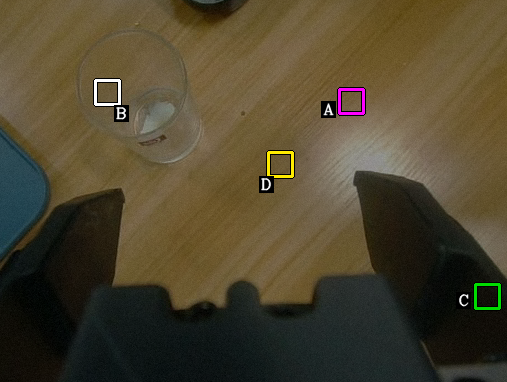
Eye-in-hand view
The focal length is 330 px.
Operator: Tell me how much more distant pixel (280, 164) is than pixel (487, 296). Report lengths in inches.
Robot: 8.5 inches
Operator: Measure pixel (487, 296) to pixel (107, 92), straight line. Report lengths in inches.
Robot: 10.7 inches
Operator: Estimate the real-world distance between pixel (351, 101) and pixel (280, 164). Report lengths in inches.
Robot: 3.2 inches
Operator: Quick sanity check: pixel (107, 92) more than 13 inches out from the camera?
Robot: No
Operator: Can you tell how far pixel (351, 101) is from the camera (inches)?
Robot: 11.5 inches
